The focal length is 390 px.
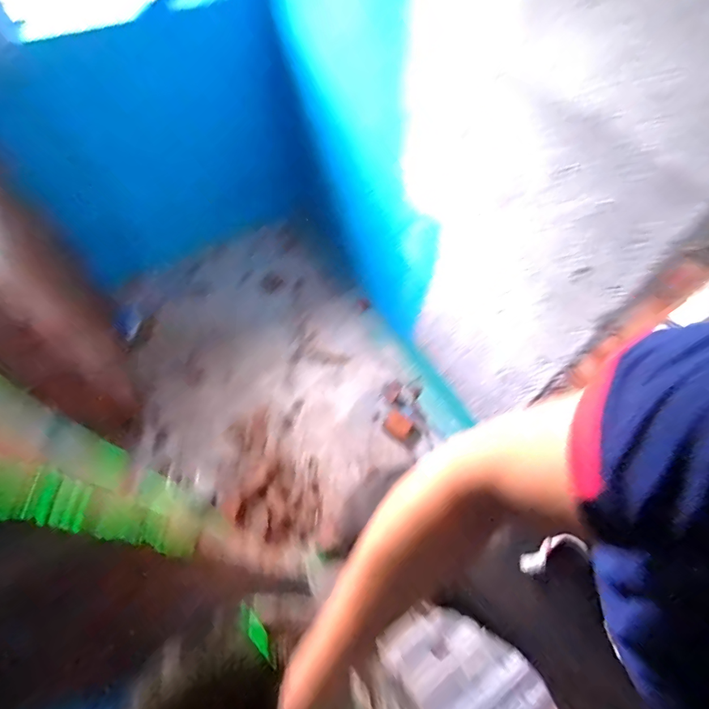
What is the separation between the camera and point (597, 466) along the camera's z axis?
213 millimetres

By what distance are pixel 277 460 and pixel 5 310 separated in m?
1.00

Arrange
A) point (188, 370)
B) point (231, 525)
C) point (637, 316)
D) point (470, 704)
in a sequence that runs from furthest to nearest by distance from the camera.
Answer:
point (188, 370), point (231, 525), point (637, 316), point (470, 704)

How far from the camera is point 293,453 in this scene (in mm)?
1634

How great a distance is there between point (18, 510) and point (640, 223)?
87.5cm

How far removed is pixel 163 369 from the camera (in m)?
1.68

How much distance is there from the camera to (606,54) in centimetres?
61.6

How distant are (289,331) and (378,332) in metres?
0.43

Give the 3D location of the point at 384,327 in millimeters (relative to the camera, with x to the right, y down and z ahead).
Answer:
(139, -124, 1813)

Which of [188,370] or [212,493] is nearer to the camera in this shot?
[212,493]

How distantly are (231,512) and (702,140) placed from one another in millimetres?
1507

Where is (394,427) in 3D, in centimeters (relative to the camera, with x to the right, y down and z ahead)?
(17.5, 31.5, 170.6)

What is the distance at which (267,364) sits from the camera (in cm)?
187.0

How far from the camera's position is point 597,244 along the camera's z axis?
766 mm

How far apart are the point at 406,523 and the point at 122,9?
210.0 cm

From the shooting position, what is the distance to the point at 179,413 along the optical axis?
168.5cm

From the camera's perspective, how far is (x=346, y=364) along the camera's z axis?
6.018 ft

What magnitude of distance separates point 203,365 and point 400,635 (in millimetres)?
1407

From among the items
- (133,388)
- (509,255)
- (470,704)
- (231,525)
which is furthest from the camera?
(133,388)

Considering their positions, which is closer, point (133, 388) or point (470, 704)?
point (470, 704)

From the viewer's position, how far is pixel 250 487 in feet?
4.84

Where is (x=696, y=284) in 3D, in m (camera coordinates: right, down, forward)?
(0.539, -0.110, 0.621)

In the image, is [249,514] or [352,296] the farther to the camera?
[352,296]
